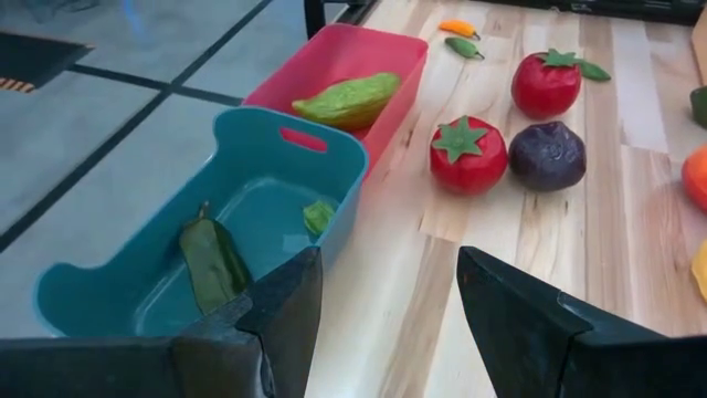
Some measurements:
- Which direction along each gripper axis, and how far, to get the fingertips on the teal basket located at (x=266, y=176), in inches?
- left 3.9 inches, down 1.5 inches, forward 9.3 inches
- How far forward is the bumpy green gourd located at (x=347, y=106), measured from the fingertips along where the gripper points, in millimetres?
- roughly 279 millimetres
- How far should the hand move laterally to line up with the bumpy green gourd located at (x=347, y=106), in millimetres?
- left 21 millimetres
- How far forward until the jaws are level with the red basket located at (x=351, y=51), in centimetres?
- roughly 37.0 centimetres
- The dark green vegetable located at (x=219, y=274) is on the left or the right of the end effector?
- left
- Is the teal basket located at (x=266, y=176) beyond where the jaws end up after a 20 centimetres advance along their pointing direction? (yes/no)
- yes
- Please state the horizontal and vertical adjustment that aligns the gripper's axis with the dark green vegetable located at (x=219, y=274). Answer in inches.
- left 4.3 inches, down 3.2 inches
